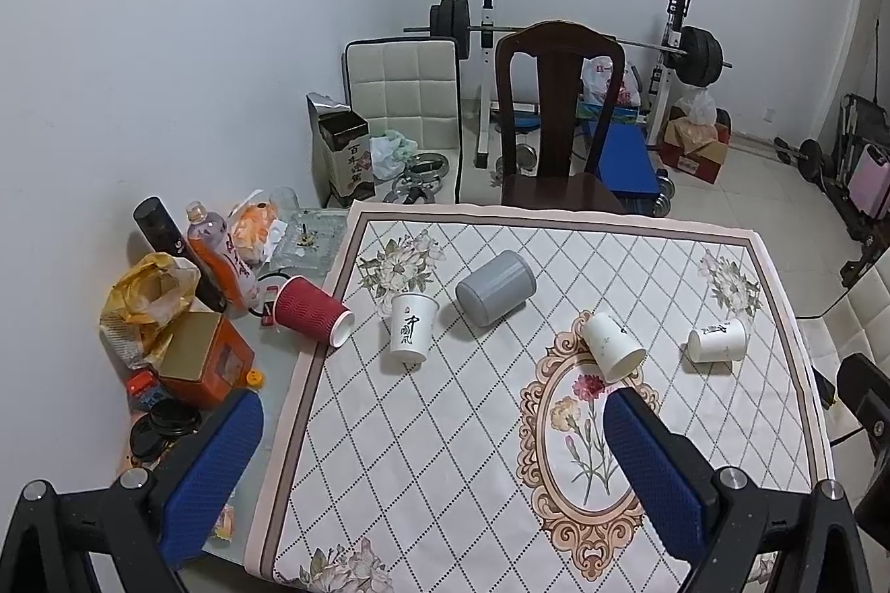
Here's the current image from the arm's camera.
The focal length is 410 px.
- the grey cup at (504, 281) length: 121 mm.
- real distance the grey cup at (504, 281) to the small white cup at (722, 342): 363 mm.
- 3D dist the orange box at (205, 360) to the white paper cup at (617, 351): 563 mm.
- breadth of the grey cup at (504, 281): 78 mm.
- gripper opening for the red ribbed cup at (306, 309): 72 mm.
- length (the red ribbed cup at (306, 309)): 127 mm.
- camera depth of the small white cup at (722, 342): 515 mm.
